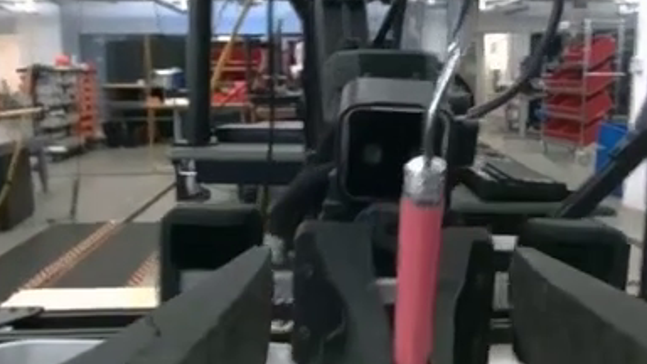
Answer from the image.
- Is the point at <218, 363> out past 0.18 m from the camera? Return a boolean.
- false
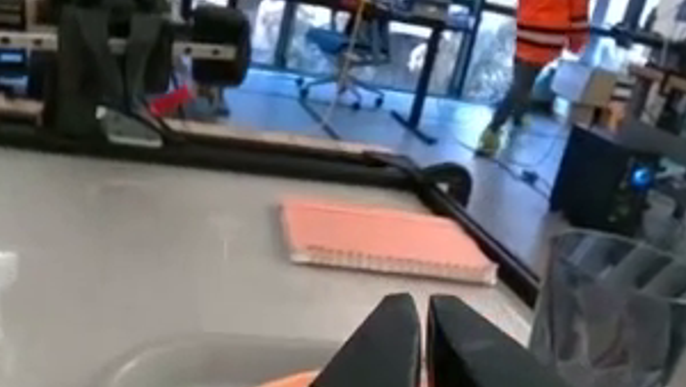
- Is the point at <213, 69> out past 0.4 m from the camera? Return a boolean.
- true
